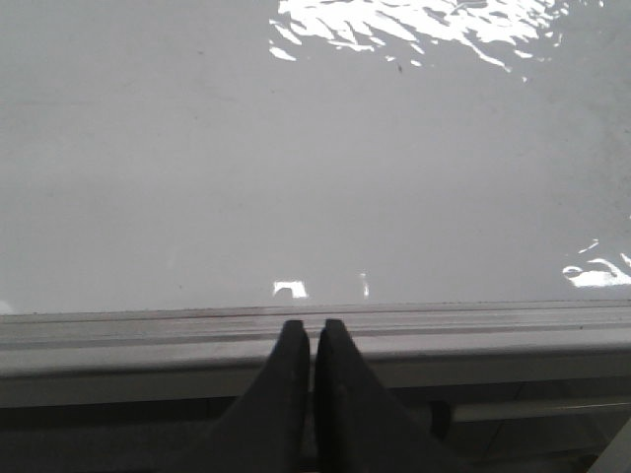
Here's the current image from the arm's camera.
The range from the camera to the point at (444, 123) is 19.7 cm.
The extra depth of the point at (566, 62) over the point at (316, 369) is 10.8 cm.
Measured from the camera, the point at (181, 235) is 17.6 cm away.
